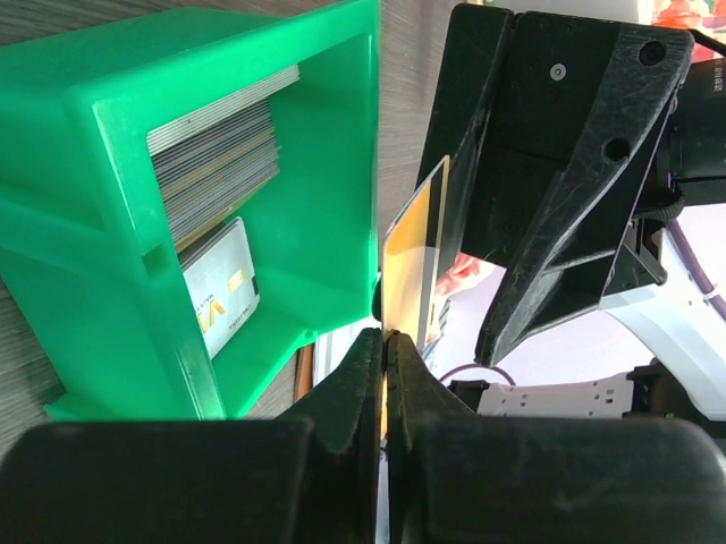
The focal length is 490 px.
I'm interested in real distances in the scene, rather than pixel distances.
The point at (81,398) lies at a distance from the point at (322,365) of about 22.3 centimetres.
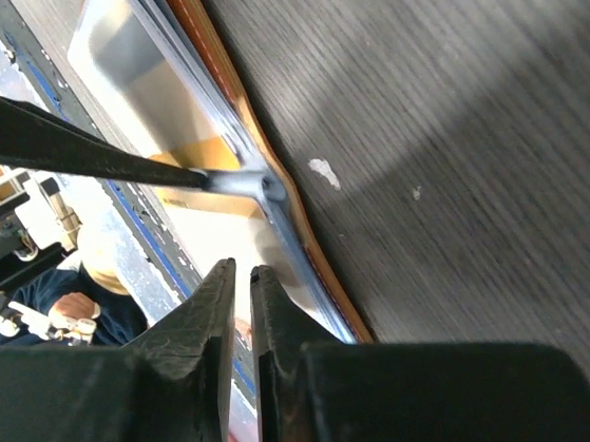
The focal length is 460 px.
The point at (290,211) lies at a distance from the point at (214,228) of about 5.6 centimetres.
